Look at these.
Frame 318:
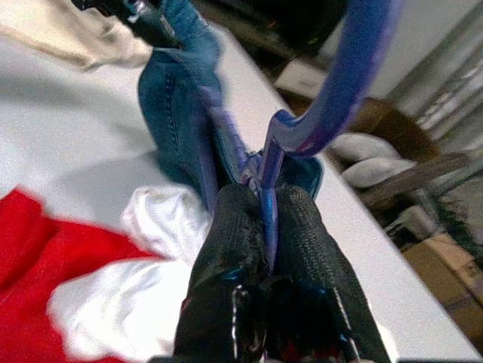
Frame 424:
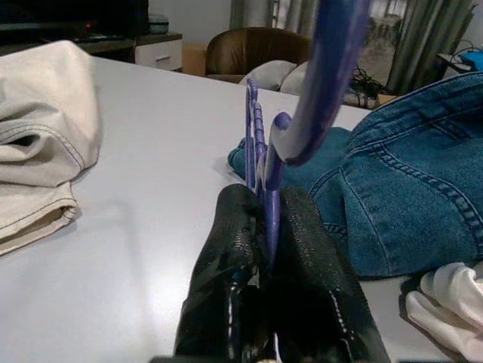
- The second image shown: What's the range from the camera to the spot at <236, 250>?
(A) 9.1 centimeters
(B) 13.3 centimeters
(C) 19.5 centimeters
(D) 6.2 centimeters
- D
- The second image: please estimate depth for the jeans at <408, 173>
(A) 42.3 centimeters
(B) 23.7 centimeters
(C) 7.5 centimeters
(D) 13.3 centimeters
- B
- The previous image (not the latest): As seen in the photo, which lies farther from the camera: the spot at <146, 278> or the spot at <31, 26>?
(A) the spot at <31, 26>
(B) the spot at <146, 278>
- A
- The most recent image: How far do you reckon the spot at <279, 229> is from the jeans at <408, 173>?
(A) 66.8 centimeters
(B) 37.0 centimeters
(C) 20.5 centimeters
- C
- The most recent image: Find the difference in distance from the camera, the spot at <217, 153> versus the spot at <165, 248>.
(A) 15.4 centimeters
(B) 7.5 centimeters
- A
